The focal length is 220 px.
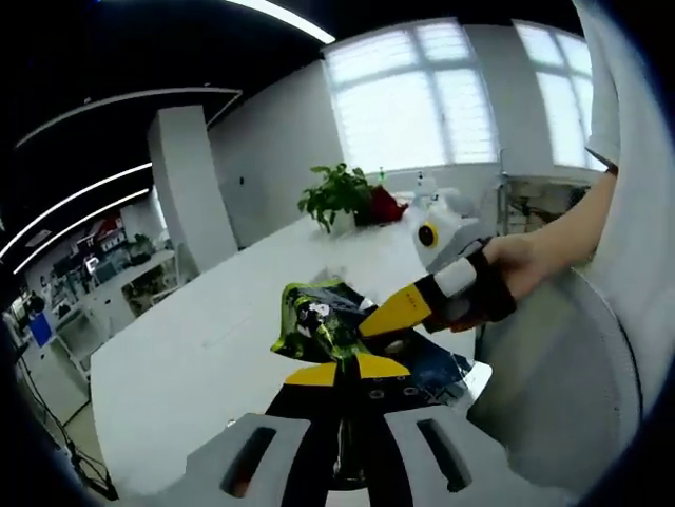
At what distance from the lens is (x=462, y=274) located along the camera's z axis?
0.505 feet

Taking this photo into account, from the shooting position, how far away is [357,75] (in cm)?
201.2

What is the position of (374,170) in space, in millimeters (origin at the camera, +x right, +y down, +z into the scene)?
(382, -971, 2479)

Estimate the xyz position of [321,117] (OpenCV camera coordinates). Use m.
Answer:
(-0.260, -1.672, 2.390)

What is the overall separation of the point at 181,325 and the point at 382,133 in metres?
2.513

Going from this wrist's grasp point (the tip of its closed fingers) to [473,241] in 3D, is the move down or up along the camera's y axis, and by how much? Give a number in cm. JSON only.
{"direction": "up", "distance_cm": 6.2}

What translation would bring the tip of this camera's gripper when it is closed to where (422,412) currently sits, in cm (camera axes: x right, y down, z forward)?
(2.7, -0.1, -7.1)

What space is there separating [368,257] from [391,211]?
0.428m

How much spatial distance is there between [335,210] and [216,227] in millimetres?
2444

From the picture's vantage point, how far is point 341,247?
952mm

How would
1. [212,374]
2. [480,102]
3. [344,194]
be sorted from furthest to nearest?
[480,102], [344,194], [212,374]

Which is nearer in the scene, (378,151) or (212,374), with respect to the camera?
(212,374)

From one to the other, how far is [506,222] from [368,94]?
204.3 centimetres

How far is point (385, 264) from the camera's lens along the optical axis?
0.717 meters

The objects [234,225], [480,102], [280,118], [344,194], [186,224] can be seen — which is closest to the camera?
[344,194]

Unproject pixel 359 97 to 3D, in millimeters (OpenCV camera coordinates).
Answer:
(196, -1810, 2143)

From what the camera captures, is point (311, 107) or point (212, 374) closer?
point (212, 374)

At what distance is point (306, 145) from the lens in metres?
2.621

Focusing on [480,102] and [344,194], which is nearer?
[344,194]

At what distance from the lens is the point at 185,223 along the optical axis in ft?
7.612

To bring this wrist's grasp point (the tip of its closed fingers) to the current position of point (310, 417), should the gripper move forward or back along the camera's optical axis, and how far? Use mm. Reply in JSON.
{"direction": "back", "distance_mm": 67}

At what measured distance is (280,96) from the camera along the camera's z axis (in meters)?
2.443

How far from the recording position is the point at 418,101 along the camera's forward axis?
191.7 cm

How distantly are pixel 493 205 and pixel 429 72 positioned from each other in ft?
5.363

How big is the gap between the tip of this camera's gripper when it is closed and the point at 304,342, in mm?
23

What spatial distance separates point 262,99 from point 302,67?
0.788m

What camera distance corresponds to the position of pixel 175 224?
2326 mm
